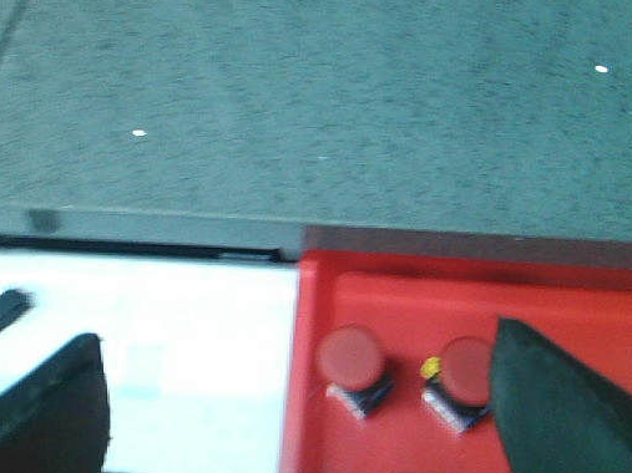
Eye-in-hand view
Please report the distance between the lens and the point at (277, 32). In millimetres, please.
449 mm.
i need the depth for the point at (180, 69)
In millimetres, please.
442 mm.
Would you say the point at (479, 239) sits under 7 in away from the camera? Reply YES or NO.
NO.
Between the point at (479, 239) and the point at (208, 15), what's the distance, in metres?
0.266 m.
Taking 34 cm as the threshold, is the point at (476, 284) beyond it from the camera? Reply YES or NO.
YES.
